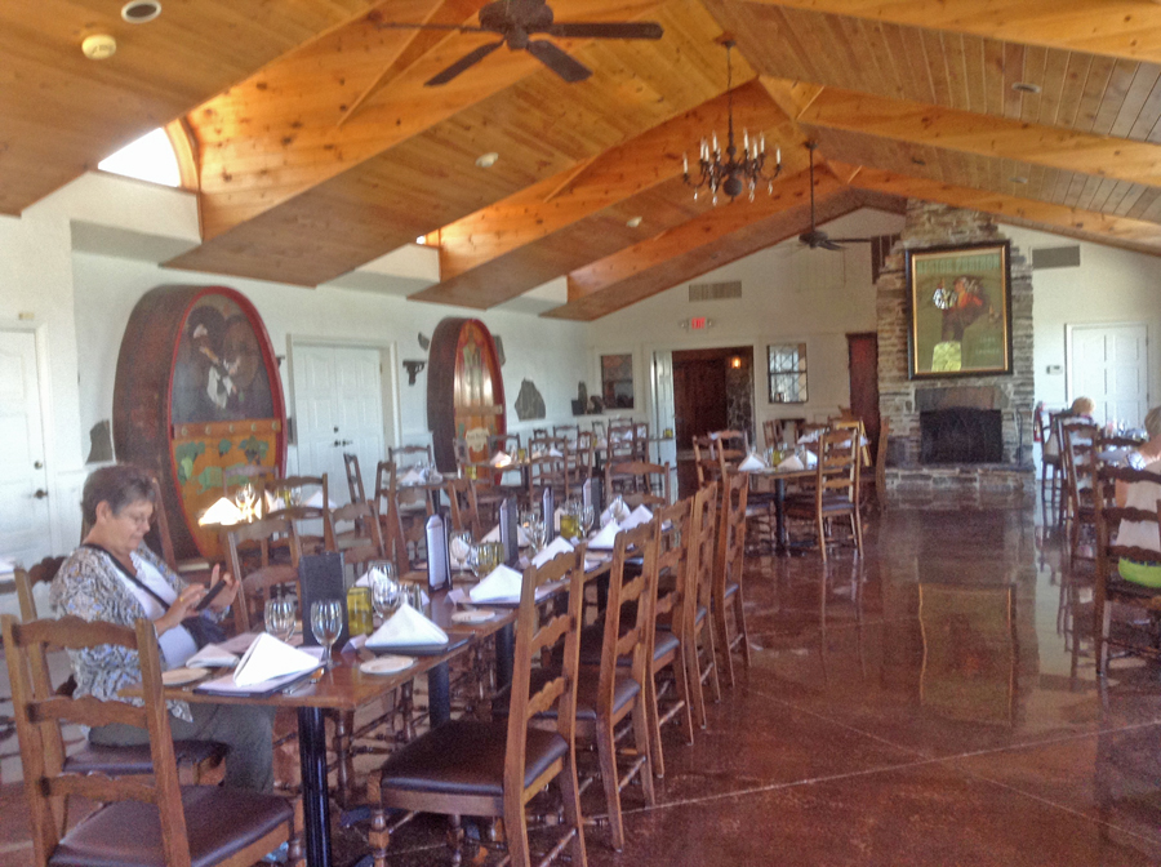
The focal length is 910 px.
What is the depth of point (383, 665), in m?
2.387
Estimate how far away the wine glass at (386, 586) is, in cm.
282.4
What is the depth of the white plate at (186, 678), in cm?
237.7
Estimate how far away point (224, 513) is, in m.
6.055
